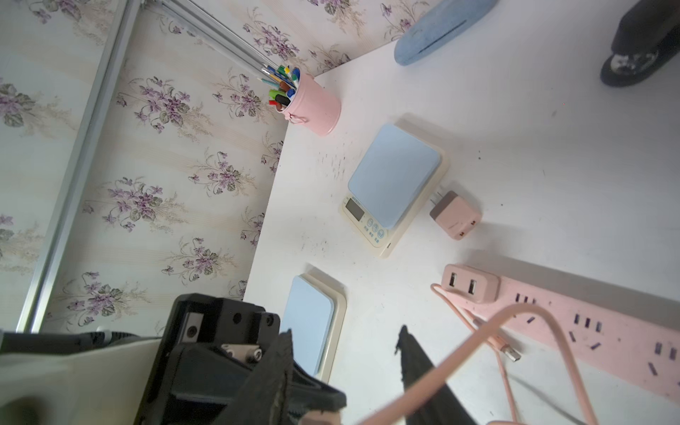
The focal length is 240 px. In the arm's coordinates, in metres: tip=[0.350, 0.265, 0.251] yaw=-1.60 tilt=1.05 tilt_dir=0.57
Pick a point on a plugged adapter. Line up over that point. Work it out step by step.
Plugged adapter: pixel (471, 288)
Spot straight below the gripper: (500, 319)
Error right in the image ≈ -0.003 m
Error up in the image ≈ 0.027 m
Image right, in the arm's axes = (cos(yaw), sin(yaw)) = (cos(-1.60), sin(-1.60)) = (-0.029, -1.000)
Image up, in the arm's axes = (-sin(yaw), cos(yaw)) = (1.000, -0.029)
Move = error right × image right + error up × image up = -0.003 × (-0.029, -1.000) + 0.027 × (1.000, -0.029) = (0.027, 0.002) m
Goal = tip + move = (0.350, 0.265) + (0.027, 0.002) = (0.377, 0.267) m
Length of the move = √(0.027² + 0.002²) = 0.027 m
Lined up already (within 0.02 m)? 0.027 ≥ 0.02, so no
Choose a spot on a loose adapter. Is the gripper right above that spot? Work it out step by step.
Loose adapter: pixel (455, 217)
Spot straight below the gripper: (500, 319)
Error right in the image ≈ -0.022 m
Error up in the image ≈ 0.106 m
Image right, in the arm's axes = (cos(yaw), sin(yaw)) = (cos(-1.60), sin(-1.60)) = (-0.029, -1.000)
Image up, in the arm's axes = (-sin(yaw), cos(yaw)) = (1.000, -0.029)
Move = error right × image right + error up × image up = -0.022 × (-0.029, -1.000) + 0.106 × (1.000, -0.029) = (0.107, 0.019) m
Goal = tip + move = (0.350, 0.265) + (0.107, 0.019) = (0.457, 0.284) m
Length of the move = √(0.107² + 0.019²) = 0.109 m
Lined up (within 0.02 m)? 0.109 ≥ 0.02, so no
